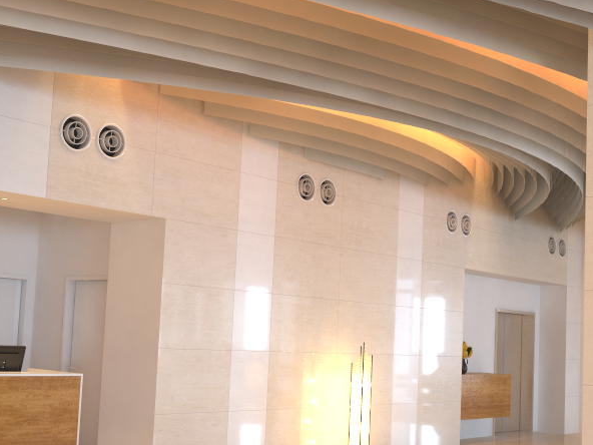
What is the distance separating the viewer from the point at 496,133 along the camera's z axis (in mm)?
8881

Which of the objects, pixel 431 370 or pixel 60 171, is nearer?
pixel 60 171

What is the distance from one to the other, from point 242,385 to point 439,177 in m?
4.49

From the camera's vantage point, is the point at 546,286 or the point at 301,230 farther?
the point at 546,286

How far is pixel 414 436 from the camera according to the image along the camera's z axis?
12.0 m

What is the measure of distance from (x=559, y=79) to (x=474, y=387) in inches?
243

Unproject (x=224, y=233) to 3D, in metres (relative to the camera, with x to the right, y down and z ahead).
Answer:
(-0.77, 0.11, 9.52)

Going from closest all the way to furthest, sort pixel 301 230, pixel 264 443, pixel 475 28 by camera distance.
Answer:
pixel 475 28 < pixel 264 443 < pixel 301 230

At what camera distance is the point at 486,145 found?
361 inches

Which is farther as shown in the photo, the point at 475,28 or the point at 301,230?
the point at 301,230

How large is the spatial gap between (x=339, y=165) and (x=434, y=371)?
11.3 feet

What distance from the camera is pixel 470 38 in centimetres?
607

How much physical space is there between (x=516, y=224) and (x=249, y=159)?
244 inches

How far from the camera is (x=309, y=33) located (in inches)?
270

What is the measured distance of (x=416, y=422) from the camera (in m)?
12.1

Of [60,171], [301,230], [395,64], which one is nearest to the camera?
[395,64]

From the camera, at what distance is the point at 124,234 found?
9325 mm

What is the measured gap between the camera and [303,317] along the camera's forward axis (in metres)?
10.4

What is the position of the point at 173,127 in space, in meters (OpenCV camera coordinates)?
(-1.25, -0.96, 9.06)

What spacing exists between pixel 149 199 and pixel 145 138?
23.7 inches

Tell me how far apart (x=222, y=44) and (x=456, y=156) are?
583 cm

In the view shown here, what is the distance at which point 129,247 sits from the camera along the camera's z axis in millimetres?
9248

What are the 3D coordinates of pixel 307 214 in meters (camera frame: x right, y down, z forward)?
(0.12, -0.09, 10.55)
